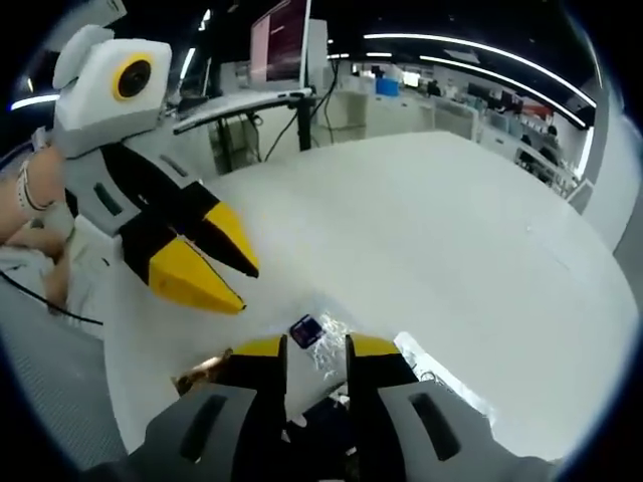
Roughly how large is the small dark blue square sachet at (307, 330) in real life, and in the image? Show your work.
Real size ≈ 2.1 cm
Edge pixels: (295, 341), (317, 322)
Apparent size = √((317 − 295)² + (341 − 322)²) = 29 px
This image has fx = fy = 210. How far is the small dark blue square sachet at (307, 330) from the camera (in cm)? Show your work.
Distance = focal length × real size ÷ apparent size = 210 × 2.1 ÷ 29 = 15.2 cm
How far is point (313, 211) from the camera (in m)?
0.263
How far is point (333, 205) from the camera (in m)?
0.273
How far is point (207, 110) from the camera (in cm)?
28.7
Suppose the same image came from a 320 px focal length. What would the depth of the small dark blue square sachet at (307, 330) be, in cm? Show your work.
Distance = focal length × real size ÷ apparent size = 320 × 2.1 ÷ 29 = 23.2 cm
